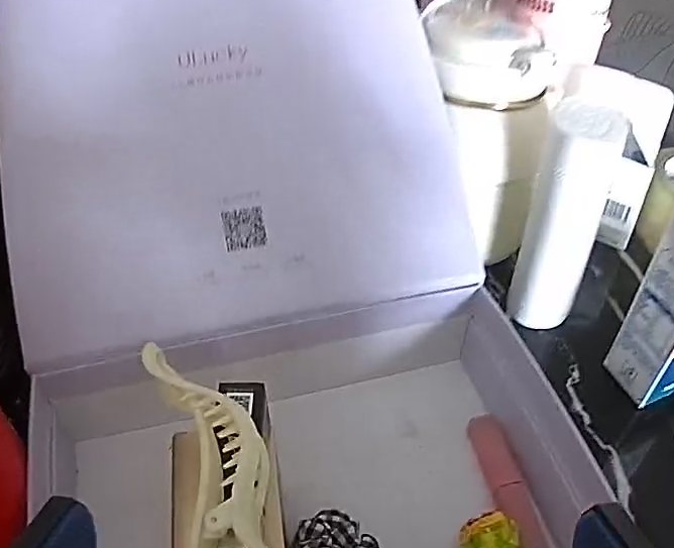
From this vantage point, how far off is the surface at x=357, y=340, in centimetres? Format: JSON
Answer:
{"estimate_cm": 30.2}
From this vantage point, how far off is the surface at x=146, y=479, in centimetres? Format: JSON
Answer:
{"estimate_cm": 27.7}
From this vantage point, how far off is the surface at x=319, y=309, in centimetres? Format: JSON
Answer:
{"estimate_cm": 28.5}
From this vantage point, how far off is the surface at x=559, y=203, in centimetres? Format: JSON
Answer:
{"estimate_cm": 30.6}
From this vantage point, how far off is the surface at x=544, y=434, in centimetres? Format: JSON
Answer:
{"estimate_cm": 26.0}
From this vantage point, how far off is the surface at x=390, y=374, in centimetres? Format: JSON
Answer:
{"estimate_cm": 32.6}
